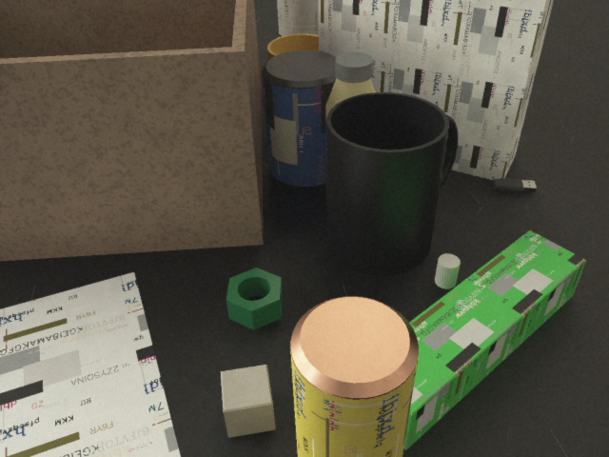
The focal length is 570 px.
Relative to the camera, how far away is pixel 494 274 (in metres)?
0.394

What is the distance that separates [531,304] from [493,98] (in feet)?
0.682

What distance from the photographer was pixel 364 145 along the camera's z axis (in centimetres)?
47.0

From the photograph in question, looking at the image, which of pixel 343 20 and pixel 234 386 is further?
pixel 343 20

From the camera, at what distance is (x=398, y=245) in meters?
0.431

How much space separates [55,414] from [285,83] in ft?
0.994

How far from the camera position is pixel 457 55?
1.614ft

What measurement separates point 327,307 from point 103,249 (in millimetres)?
291

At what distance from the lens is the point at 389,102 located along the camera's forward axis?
1.465 ft

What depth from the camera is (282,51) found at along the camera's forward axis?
633mm

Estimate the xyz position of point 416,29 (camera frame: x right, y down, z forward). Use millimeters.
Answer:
(98, -174, 496)

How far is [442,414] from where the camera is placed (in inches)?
13.76

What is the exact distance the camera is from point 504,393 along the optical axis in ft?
1.196

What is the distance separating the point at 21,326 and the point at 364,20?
38.3cm

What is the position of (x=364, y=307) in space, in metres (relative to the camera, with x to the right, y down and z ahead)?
(0.026, 0.034, 0.246)

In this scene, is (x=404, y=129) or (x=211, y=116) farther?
(x=404, y=129)

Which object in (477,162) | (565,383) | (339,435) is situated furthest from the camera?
(477,162)
